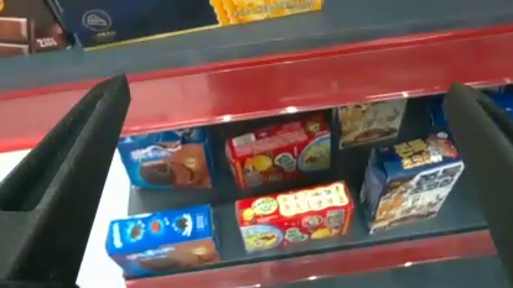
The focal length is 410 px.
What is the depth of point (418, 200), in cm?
52.3
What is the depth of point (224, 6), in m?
0.246
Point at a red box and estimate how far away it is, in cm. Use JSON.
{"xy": [294, 216], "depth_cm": 51.5}
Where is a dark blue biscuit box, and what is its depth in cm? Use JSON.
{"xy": [161, 241], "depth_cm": 50.3}
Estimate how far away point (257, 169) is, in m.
0.604
